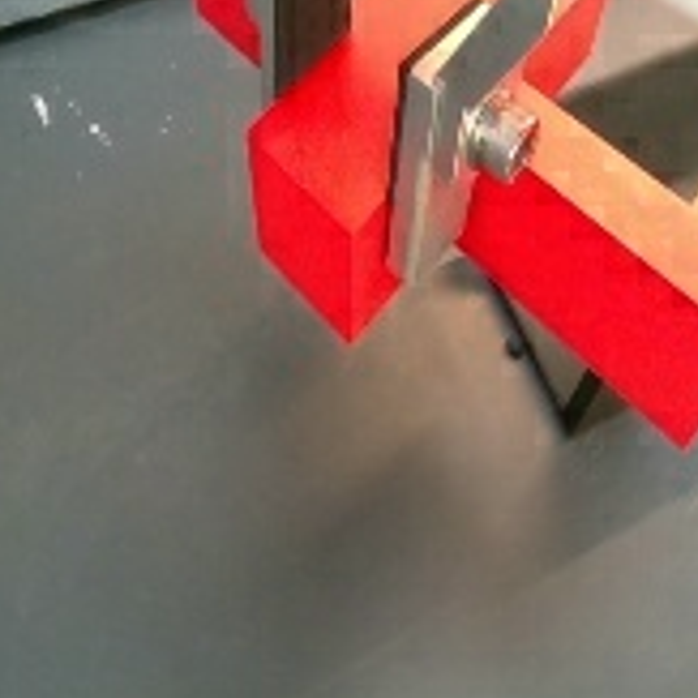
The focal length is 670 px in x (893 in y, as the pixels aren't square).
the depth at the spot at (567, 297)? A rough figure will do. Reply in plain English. Around 155 millimetres.
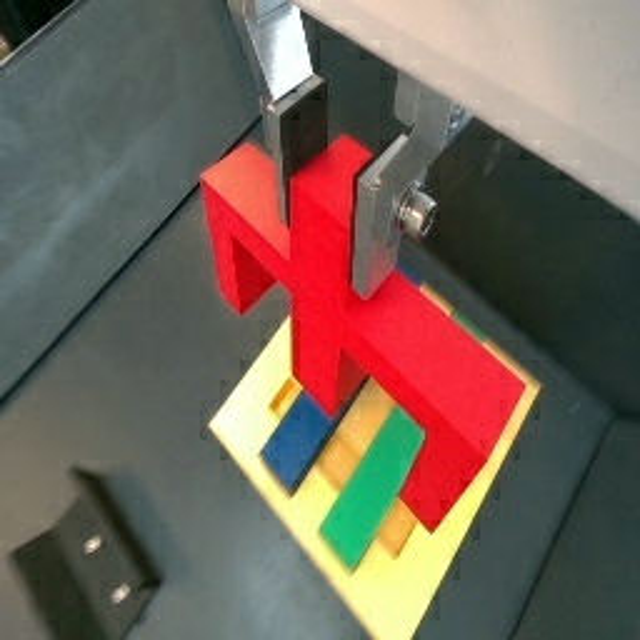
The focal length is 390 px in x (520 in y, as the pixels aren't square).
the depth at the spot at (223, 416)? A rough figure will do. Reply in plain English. Around 390 millimetres.
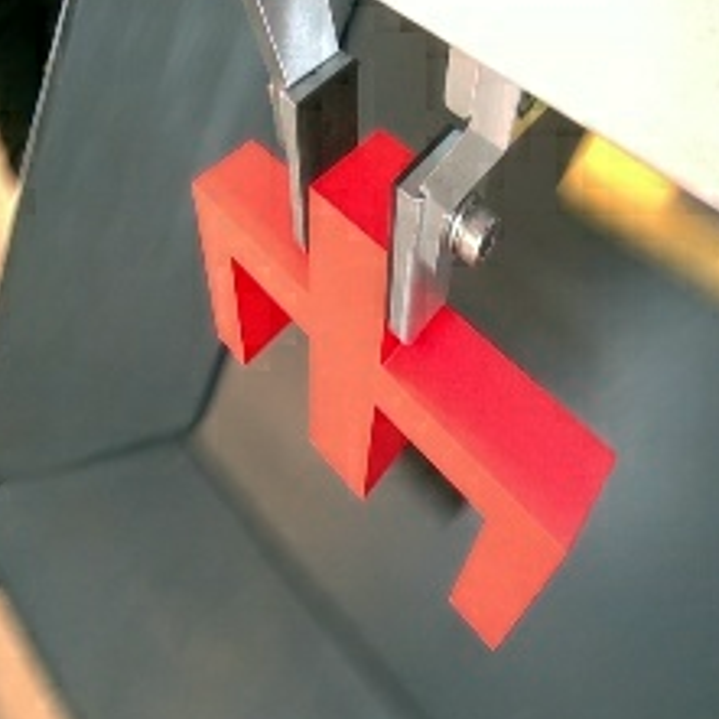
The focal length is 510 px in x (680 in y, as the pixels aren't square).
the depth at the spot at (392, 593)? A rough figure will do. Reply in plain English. Around 455 millimetres.
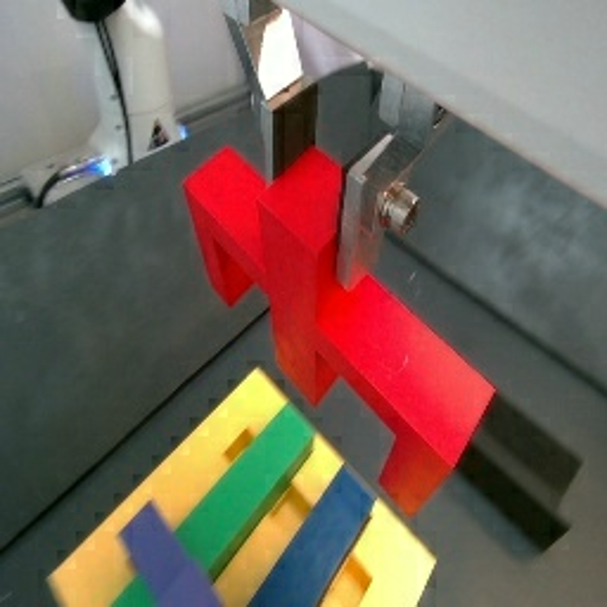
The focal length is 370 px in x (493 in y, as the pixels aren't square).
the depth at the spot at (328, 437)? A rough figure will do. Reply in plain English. Around 446 millimetres.
